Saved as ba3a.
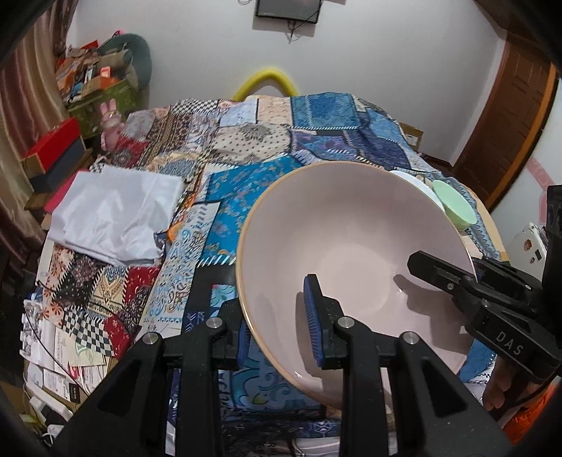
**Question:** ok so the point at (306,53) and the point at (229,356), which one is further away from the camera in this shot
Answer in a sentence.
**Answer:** The point at (306,53) lies farther out.

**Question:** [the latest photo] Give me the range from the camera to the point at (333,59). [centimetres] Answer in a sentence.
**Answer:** It's about 116.0 centimeters away.

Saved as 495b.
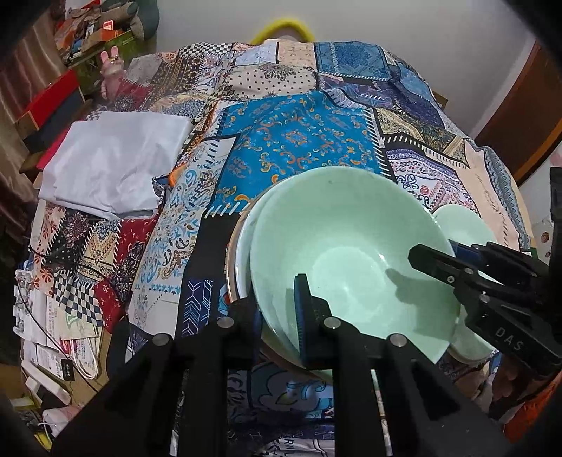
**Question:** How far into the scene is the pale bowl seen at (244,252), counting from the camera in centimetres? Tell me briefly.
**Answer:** 10.5 centimeters from the camera.

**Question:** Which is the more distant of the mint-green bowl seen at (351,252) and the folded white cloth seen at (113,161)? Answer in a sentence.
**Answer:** The folded white cloth, it's more distant.

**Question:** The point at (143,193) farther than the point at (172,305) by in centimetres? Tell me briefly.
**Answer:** Looks like 20.9 centimeters.

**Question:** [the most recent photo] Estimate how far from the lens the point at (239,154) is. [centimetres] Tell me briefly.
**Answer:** Somewhere near 22.9 centimeters.

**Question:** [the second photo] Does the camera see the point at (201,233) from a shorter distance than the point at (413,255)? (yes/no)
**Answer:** No.

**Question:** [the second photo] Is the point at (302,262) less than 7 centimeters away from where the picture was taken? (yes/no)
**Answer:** No.

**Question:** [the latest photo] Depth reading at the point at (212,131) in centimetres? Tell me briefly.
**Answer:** About 28.8 centimeters from the camera.

